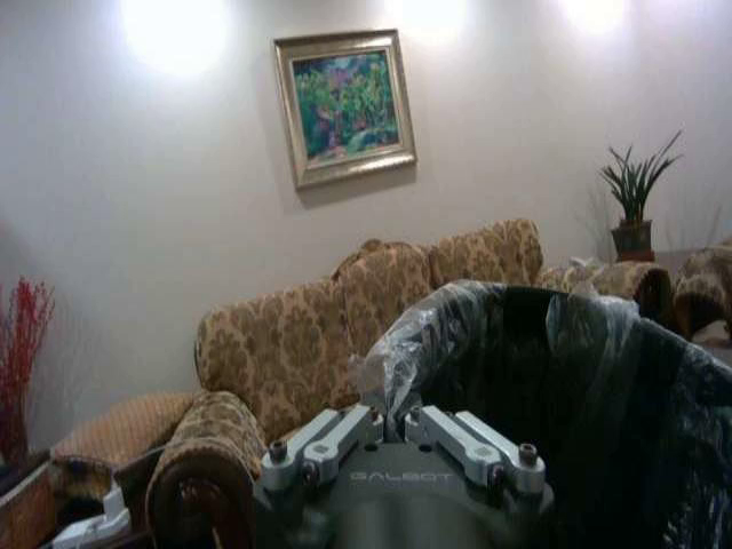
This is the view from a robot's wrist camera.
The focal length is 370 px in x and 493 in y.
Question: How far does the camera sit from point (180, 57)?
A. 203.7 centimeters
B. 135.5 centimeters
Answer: A. 203.7 centimeters

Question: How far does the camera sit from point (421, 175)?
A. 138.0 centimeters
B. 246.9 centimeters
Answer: B. 246.9 centimeters

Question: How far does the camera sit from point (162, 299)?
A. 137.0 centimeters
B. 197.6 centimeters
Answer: B. 197.6 centimeters

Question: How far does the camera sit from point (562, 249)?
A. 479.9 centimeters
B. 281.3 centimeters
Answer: B. 281.3 centimeters

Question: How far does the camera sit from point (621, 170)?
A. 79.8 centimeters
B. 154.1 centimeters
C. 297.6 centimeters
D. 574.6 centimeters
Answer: C. 297.6 centimeters

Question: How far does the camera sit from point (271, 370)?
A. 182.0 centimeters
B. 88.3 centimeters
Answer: A. 182.0 centimeters

